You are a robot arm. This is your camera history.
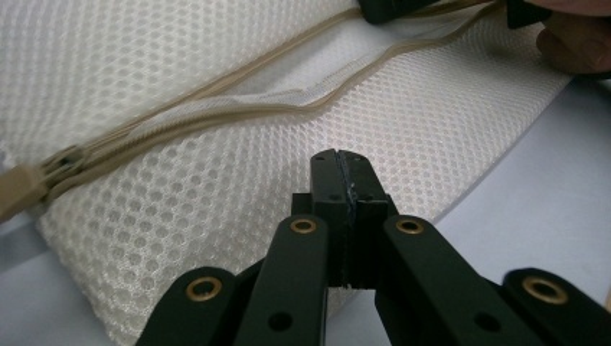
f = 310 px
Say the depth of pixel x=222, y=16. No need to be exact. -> Around 6 inches.
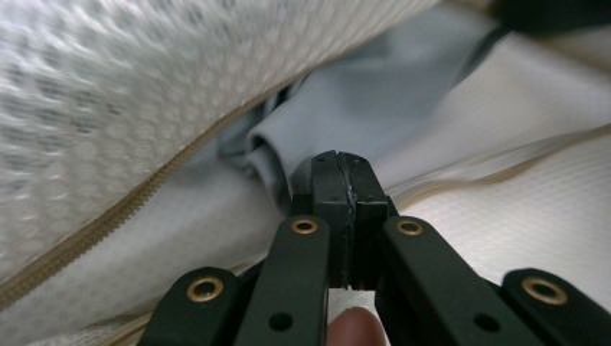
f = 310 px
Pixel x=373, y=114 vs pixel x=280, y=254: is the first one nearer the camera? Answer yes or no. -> no
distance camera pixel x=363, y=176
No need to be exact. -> The depth is 4 inches.
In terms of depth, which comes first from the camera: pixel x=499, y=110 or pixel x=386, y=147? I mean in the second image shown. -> That would be pixel x=386, y=147.
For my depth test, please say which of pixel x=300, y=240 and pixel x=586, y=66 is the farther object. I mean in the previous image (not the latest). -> The more distant is pixel x=586, y=66.
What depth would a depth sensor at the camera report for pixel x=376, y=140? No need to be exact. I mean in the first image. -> Looks like 5 inches.
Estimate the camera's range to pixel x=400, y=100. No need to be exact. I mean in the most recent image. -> Estimated at 5 inches.
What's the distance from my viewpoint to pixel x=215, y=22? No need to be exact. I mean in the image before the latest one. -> That's 6 inches.
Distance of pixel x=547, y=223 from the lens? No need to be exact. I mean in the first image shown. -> 6 inches or so.
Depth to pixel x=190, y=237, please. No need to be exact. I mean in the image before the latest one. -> Maybe 3 inches.
